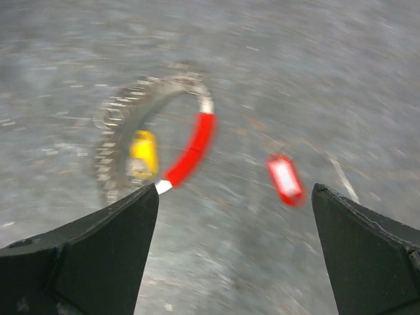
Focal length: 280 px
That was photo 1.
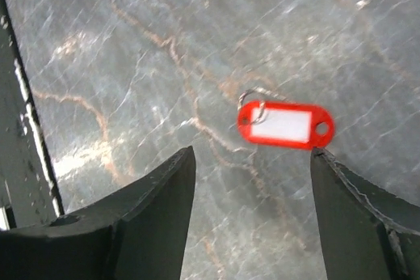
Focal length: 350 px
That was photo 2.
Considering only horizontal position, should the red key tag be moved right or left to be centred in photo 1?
left
